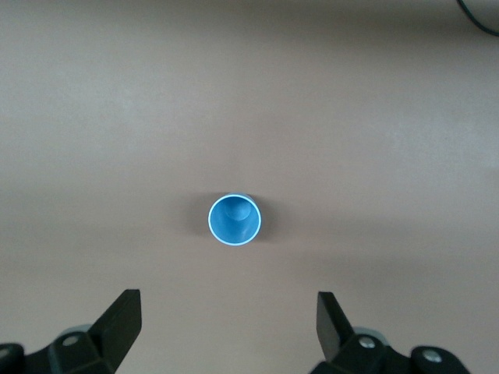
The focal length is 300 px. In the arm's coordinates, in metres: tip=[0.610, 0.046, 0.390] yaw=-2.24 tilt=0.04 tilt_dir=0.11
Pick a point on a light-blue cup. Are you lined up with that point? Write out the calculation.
Light-blue cup: at (235, 217)
Where the gripper would land: (249, 201)
Offset right in the image ≈ -0.026 m
Offset up in the image ≈ -0.030 m
Image right, in the arm's axes = (cos(yaw), sin(yaw)) = (cos(-2.24), sin(-2.24)) = (-0.620, -0.784)
Image up, in the arm's axes = (-sin(yaw), cos(yaw)) = (0.784, -0.620)
Move = offset right · image right + offset up · image up = -0.026 · (-0.620, -0.784) + (-0.030) · (0.784, -0.620) = (-0.007, 0.039) m
Target = tip + move = (0.610, 0.046) + (-0.007, 0.039) = (0.603, 0.085) m
Distance to move = √((-0.007)² + 0.039²) = 0.040 m
Lined up (within 0.02 m)? 0.040 ≥ 0.02, so no
